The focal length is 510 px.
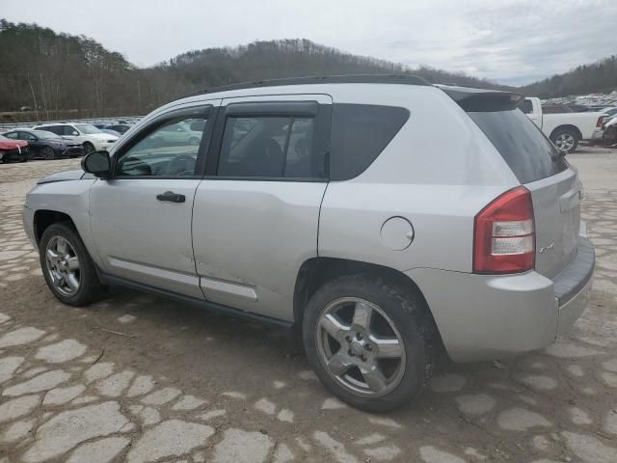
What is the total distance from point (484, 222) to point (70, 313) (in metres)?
3.41

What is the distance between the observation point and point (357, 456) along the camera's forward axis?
7.61ft

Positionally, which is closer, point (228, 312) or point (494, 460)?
point (494, 460)

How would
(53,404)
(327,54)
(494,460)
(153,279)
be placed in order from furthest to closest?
(327,54) → (153,279) → (53,404) → (494,460)

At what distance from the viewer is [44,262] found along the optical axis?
437 centimetres

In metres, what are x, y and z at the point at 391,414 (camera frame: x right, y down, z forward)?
(0.43, 0.94, 2.63)

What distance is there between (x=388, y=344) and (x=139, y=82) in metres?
79.7

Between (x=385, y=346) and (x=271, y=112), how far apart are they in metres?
1.45

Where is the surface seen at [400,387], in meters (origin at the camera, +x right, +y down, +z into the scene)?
(0.45, 0.77, 2.51)

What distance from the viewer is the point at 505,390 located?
2854mm

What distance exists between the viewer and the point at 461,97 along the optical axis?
8.16 feet

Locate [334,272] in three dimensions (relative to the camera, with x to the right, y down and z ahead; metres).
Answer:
(0.14, 0.22, 2.72)

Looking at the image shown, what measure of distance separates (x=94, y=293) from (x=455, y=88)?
10.6 ft

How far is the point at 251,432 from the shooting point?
8.23 feet

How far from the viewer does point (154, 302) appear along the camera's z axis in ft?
14.3

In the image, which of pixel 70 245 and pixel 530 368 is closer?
pixel 530 368

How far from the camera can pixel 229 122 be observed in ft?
10.2

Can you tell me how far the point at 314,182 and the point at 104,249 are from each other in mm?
1970

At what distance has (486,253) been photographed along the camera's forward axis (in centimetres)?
219

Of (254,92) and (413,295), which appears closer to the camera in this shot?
(413,295)

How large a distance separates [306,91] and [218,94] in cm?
69

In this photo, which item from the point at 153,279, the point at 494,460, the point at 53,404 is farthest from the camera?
the point at 153,279

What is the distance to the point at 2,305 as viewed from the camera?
436 centimetres
